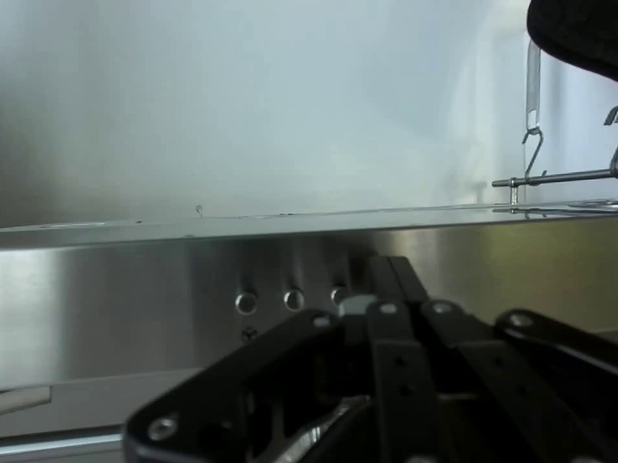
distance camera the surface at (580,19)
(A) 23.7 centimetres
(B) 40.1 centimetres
B

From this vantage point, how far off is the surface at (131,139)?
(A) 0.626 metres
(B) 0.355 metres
A

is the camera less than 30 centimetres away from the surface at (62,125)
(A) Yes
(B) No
B

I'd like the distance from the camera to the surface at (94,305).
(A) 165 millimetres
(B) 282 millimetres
A

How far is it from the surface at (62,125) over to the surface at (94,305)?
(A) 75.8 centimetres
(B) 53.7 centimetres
B

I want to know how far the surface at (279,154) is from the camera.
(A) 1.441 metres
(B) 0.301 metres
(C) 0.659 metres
C

